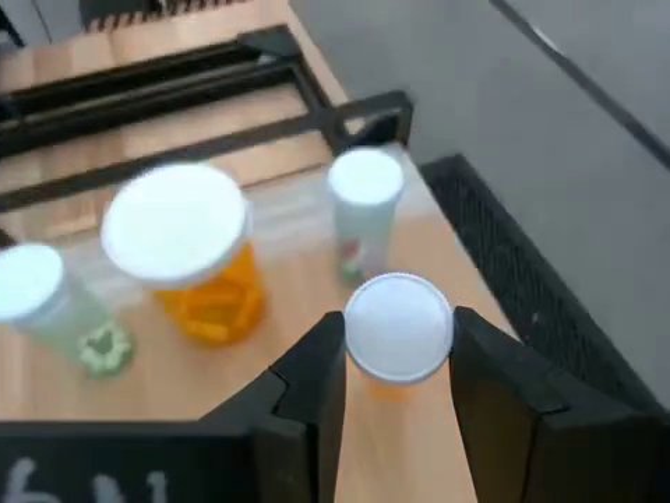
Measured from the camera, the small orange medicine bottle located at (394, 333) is 10 centimetres away.
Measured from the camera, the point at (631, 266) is 125 centimetres away.
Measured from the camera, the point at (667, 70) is 171 centimetres away.
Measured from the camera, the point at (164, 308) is 18 centimetres away.
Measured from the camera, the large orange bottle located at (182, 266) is 13 centimetres away.
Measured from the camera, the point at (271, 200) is 22 centimetres away.
